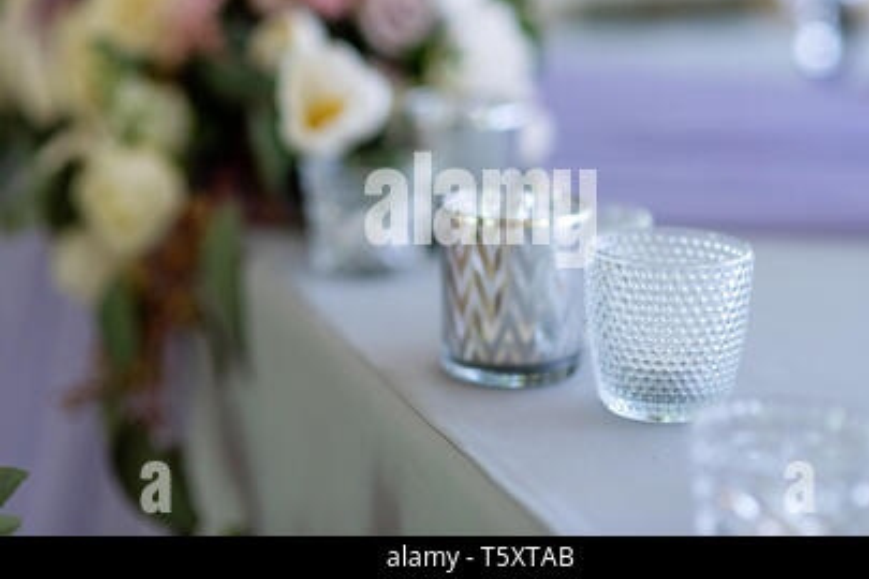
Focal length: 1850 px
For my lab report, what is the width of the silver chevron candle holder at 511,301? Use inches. 2.9
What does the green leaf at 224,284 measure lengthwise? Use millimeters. 91
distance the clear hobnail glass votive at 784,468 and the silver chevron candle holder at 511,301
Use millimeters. 163
